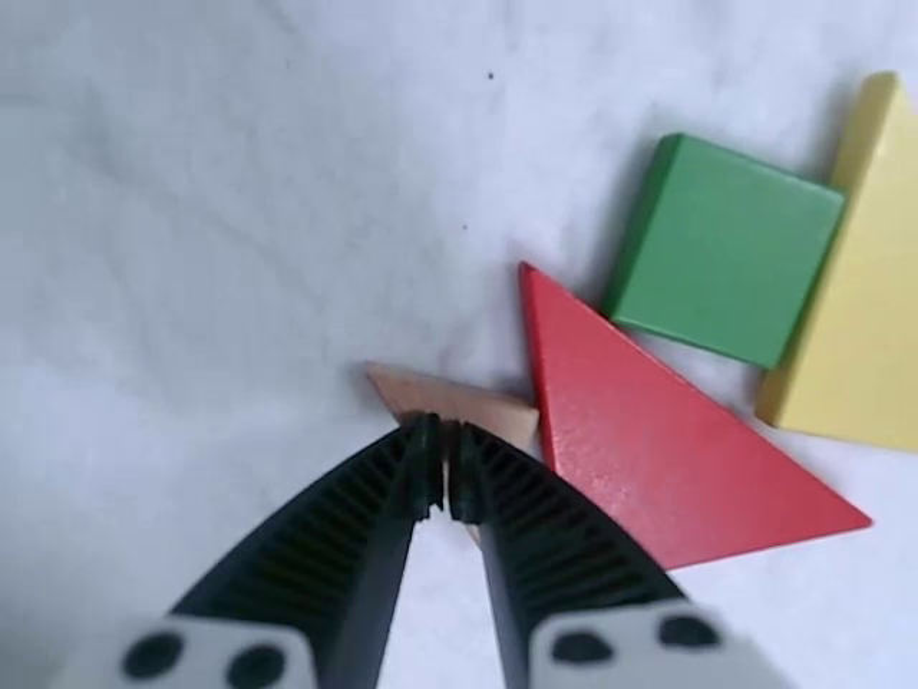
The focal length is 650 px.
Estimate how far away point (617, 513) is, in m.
0.130
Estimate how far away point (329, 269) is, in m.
0.121
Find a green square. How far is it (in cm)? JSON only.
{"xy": [725, 251], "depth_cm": 11.6}
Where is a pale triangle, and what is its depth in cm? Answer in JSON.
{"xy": [459, 406], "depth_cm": 12.5}
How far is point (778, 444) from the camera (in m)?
0.139
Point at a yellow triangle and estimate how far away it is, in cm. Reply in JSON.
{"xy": [861, 317], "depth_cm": 12.2}
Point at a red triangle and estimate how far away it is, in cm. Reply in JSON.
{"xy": [660, 447], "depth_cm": 12.8}
